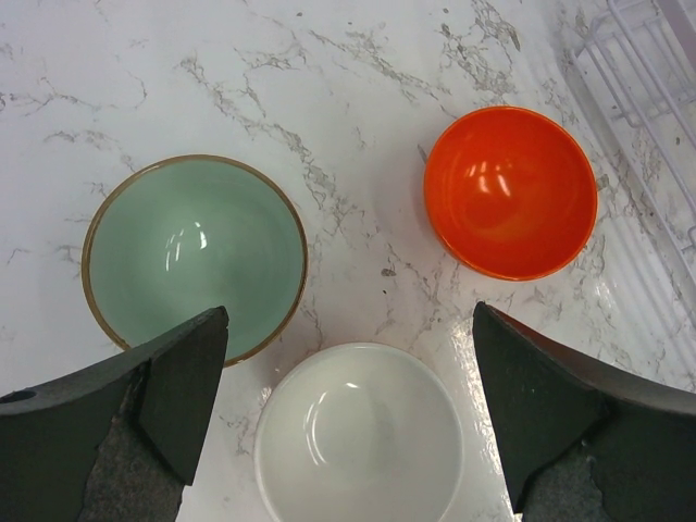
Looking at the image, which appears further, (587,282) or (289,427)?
(587,282)

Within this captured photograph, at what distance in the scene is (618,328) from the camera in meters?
0.32

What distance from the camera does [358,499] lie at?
0.26m

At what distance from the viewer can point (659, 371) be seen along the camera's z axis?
0.32 meters

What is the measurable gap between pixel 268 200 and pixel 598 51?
0.31 metres

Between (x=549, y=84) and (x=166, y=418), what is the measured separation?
1.195 feet

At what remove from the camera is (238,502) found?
0.27 metres

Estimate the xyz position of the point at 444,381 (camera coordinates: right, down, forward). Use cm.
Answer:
(6.3, 8.3, 29.9)

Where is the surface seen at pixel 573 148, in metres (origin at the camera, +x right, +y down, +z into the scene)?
(0.142, -0.074, 0.274)

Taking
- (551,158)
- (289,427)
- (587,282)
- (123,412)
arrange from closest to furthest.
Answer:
(123,412) < (289,427) < (551,158) < (587,282)

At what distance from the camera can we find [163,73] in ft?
1.02

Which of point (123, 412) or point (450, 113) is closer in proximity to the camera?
point (123, 412)

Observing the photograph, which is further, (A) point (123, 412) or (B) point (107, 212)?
(B) point (107, 212)

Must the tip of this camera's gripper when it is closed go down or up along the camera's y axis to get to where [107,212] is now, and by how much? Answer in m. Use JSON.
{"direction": "up", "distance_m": 0.046}

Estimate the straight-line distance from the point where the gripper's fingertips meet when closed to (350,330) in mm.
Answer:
151

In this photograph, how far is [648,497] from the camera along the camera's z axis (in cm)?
6.4

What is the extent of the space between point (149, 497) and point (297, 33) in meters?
0.33

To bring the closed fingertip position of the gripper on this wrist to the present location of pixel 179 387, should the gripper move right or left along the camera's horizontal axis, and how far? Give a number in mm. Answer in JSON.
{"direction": "left", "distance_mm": 43}

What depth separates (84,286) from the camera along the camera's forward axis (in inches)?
8.82

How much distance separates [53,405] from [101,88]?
0.31m

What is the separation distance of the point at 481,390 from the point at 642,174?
218 mm

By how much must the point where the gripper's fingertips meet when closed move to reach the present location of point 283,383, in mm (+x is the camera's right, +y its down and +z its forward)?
(-37, 48, 84)

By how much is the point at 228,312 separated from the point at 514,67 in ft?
0.95

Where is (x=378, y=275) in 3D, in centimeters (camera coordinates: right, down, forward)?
(1.8, 0.9, 30.5)

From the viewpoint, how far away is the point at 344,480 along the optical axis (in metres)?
0.27

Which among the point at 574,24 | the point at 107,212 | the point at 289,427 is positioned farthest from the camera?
the point at 574,24

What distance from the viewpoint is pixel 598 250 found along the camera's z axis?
32.5 centimetres
